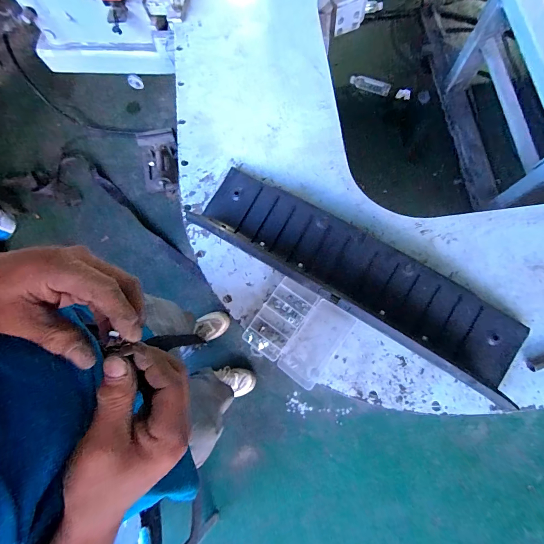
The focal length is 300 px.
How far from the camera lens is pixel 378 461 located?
118.6 cm

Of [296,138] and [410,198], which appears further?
[410,198]

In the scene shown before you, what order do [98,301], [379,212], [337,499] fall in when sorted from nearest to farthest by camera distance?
1. [98,301]
2. [379,212]
3. [337,499]

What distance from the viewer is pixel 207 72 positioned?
3.207 feet

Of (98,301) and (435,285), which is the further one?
(435,285)

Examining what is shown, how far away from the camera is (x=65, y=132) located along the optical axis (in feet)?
5.36

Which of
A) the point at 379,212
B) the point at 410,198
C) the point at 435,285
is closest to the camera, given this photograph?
the point at 435,285

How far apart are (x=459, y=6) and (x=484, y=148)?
94.7 cm

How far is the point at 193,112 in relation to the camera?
95.0 cm

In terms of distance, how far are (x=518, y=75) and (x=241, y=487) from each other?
6.707 feet

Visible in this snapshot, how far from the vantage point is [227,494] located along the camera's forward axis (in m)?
1.18

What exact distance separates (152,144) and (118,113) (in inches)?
26.11

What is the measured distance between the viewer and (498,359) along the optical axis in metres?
0.72

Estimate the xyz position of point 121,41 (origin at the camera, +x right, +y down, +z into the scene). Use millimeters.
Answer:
(-584, -905, 1174)

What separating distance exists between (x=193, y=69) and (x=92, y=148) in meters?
0.90

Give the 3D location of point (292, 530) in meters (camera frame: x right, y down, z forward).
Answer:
(0.083, 0.985, 1.171)

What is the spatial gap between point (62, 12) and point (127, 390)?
5.010 feet

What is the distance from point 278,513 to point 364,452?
1.325ft

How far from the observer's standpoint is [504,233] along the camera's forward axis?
2.609 ft

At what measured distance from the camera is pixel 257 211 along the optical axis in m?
0.80

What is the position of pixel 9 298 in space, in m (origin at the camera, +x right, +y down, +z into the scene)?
(-0.183, 0.018, 0.219)

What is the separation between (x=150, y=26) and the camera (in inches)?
43.66

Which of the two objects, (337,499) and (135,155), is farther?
(135,155)
